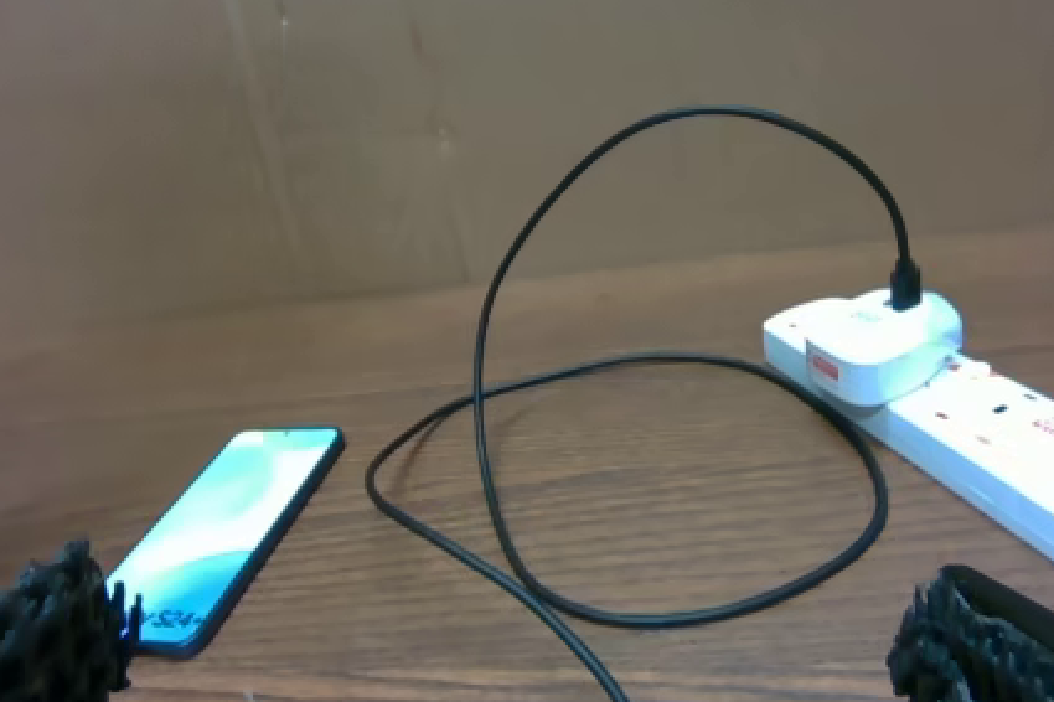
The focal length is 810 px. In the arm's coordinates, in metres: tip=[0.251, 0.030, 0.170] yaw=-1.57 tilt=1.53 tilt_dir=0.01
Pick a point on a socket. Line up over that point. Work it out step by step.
Socket: at (1037, 457)
Spot straight below the gripper: below the image
Gap right in the image ~ 0.176 m
Gap up in the image ~ 0.194 m
Image right, in the arm's axes = (cos(yaw), sin(yaw)) = (cos(-1.57), sin(-1.57)) = (0.001, -1.000)
Image up, in the arm's axes = (-sin(yaw), cos(yaw)) = (1.000, 0.001)
Move = gap right * image right + gap up * image up = 0.176 * (0.001, -1.000) + 0.194 * (1.000, 0.001) = (0.194, -0.176) m
Target = tip + move = (0.251, 0.030) + (0.194, -0.176) = (0.445, -0.146) m
Distance to move = sqrt(0.194**2 + (-0.176)**2) = 0.262 m
Lined up before moving (within 0.02 m)? 0.262 >= 0.02, so no
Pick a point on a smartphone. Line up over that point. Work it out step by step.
Smartphone: at (231, 504)
Spot straight below the gripper: below the image
Gap right in the image ~ -0.195 m
Gap up in the image ~ 0.259 m
Image right, in the arm's axes = (cos(yaw), sin(yaw)) = (cos(-1.57), sin(-1.57)) = (0.001, -1.000)
Image up, in the arm's axes = (-sin(yaw), cos(yaw)) = (1.000, 0.001)
Move = gap right * image right + gap up * image up = -0.195 * (0.001, -1.000) + 0.259 * (1.000, 0.001) = (0.259, 0.195) m
Target = tip + move = (0.251, 0.030) + (0.259, 0.195) = (0.510, 0.225) m
Distance to move = sqrt(0.259**2 + 0.195**2) = 0.324 m
Lined up before moving (within 0.02 m)? 0.324 >= 0.02, so no
